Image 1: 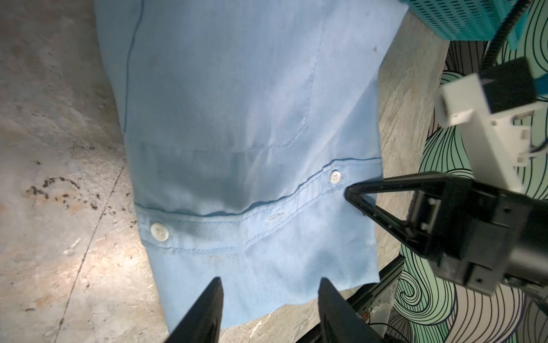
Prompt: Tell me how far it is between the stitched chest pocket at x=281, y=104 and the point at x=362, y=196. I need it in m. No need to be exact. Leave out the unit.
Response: 0.12

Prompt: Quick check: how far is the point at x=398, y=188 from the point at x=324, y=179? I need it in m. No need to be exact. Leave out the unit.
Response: 0.06

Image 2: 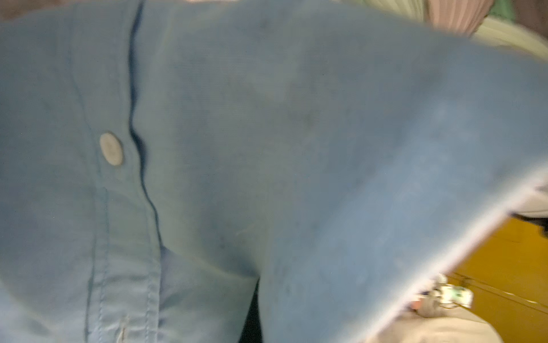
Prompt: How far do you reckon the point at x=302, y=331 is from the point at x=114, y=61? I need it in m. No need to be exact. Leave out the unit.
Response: 0.12

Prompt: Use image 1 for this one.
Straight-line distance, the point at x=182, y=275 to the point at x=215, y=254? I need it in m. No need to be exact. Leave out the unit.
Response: 0.03

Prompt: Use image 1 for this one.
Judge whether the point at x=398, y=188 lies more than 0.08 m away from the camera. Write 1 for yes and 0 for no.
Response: 1

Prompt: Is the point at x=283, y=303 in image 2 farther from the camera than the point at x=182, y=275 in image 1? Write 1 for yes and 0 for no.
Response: 0

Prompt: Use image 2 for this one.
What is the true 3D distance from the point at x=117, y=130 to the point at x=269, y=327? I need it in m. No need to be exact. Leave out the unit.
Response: 0.10

